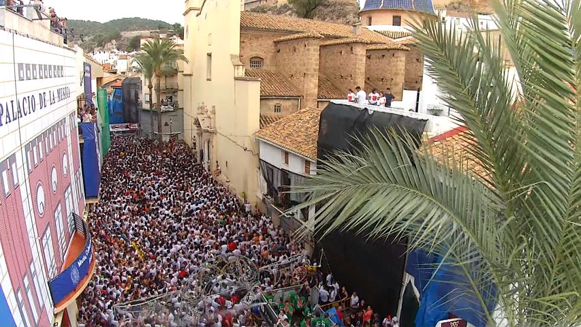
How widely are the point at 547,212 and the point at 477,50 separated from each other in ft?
4.92

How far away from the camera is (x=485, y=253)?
422 centimetres

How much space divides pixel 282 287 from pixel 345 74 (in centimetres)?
1418

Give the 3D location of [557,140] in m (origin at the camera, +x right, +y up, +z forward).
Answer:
(2.00, 0.17, 3.61)

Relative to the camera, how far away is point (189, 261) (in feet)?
49.4

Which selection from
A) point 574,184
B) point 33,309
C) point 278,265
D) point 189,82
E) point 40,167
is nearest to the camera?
point 574,184

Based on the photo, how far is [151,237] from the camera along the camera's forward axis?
1680 cm

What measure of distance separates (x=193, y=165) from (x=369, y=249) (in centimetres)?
1888

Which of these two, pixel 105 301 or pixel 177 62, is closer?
pixel 105 301

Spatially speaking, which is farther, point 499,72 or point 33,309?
point 33,309

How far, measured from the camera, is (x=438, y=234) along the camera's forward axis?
402 cm

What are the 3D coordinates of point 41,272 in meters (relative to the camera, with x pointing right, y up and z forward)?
(-4.63, -2.02, 8.94)

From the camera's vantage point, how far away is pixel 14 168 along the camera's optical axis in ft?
25.3

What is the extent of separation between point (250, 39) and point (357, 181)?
22.7 m

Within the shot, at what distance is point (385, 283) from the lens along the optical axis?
41.7 feet

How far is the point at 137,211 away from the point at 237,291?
793 cm

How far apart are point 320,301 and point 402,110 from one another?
5854 millimetres

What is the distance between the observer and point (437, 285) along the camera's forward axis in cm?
1060

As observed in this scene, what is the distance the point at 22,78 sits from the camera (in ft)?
27.7

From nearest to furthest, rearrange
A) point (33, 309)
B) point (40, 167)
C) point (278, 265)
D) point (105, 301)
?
point (33, 309) → point (40, 167) → point (105, 301) → point (278, 265)

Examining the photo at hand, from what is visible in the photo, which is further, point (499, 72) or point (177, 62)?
point (177, 62)

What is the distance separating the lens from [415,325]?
11461mm

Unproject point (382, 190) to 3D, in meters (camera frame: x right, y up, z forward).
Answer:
(0.81, -0.24, 4.21)
